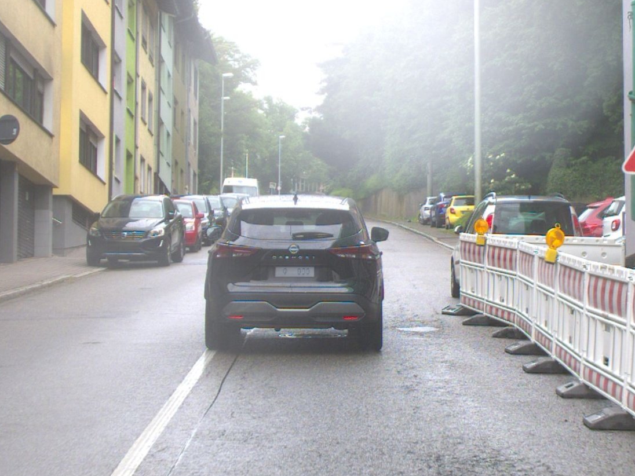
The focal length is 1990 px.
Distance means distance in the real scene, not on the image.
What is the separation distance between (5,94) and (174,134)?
39.5m

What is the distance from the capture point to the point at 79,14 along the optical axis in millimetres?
50432

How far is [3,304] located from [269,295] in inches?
416

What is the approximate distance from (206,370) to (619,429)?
5501 mm

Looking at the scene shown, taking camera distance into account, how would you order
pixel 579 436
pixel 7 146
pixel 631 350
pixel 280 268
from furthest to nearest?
pixel 7 146 → pixel 280 268 → pixel 631 350 → pixel 579 436

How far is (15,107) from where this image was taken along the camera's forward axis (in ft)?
135

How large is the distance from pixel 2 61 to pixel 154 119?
3243 centimetres

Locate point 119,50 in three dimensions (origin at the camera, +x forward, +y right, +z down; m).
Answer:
(60.57, -6.05, -5.69)

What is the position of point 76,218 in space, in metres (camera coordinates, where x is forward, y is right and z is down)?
(52.65, -6.40, -0.51)

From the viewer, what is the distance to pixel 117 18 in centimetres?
5876

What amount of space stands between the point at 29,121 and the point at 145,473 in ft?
93.0

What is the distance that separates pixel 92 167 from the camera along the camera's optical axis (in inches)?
2096

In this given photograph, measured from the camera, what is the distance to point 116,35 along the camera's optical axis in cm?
5912

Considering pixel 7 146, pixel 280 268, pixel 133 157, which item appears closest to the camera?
pixel 280 268

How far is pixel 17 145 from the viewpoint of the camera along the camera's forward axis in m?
42.6

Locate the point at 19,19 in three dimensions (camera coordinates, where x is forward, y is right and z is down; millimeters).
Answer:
(41831, -6276, -4580)

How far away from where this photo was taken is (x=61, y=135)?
47598 millimetres

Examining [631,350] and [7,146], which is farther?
[7,146]

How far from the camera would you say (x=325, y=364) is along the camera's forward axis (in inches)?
743

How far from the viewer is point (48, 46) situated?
45685mm

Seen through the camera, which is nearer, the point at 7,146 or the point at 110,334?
the point at 110,334

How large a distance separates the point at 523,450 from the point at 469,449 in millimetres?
415

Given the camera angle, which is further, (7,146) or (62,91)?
(62,91)
